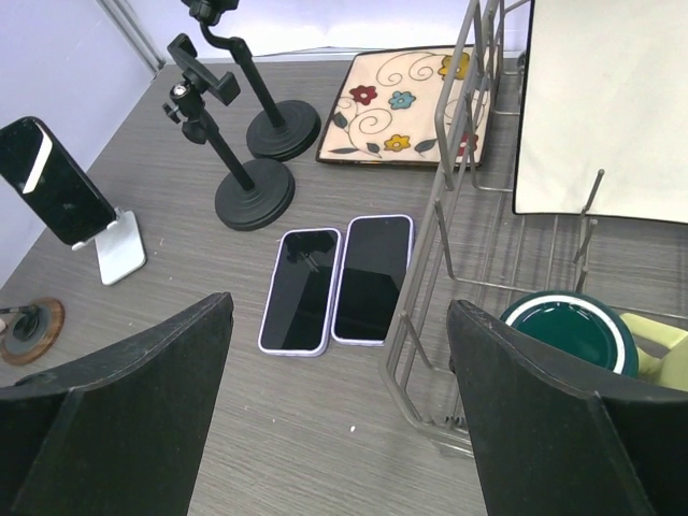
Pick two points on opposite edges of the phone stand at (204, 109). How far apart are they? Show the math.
Real span: about 21.7 cm
Endpoints: (168, 46), (270, 222)
Span in pixels = sqrt((270 - 168)^2 + (222 - 46)^2) = 203 px
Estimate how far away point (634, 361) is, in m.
0.23
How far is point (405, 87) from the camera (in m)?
0.57
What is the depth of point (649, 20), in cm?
25.1
